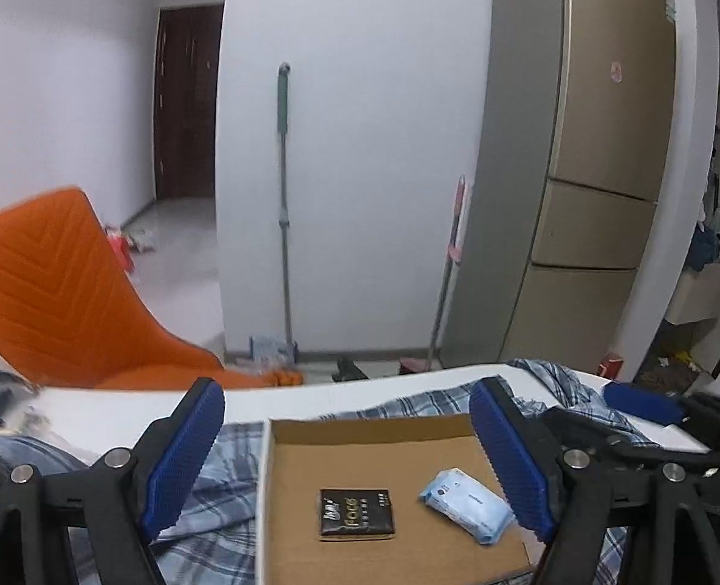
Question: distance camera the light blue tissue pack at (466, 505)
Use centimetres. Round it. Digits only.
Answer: 28

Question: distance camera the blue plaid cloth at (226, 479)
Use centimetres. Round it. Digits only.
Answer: 30

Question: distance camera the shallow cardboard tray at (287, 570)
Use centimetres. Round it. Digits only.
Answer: 24

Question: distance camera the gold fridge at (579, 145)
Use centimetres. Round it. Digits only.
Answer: 83

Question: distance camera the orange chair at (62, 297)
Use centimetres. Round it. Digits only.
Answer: 61

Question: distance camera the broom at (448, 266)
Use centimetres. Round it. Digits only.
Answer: 113

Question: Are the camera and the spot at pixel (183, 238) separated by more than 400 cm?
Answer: Nope

